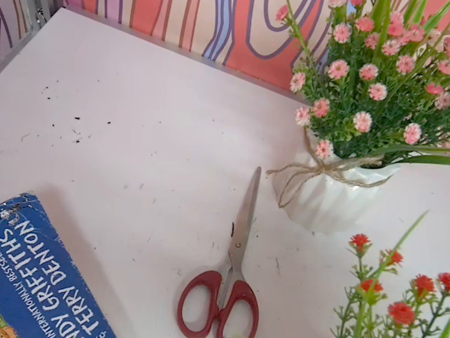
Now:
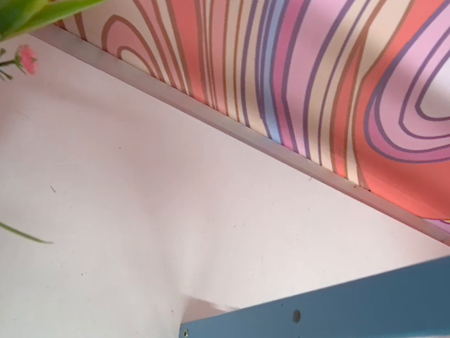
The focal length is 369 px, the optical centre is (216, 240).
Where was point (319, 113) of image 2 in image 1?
out of view
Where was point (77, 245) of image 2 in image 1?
[425, 257]
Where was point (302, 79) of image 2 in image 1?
out of view
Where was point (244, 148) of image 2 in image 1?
out of view
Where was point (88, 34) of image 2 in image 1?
hidden
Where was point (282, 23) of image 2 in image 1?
out of view
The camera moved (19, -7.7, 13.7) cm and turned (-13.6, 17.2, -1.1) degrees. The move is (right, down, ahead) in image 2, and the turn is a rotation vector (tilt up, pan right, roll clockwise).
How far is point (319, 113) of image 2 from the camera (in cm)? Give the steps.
In image 1: out of view, so can't triangulate
Estimated depth ≈ 37.5 cm
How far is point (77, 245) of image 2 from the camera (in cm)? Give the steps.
In image 1: (425, 257)
Lens distortion: small
With the camera's turn undone = (425, 257) rotated by (13.6, -17.2, 1.1) degrees = (299, 174)
Parallax in x = 299 - 77 = 222 px
Pixels from centre = 299 - 216 = 83 px
Depth = (focal length · move right - pixels from centre · move ahead) / parallax = (369 · 19 - 83 · 13.7) / 222 = (7011 - 1137.1) / 222 = 5873.9 / 222 = 26.5 cm
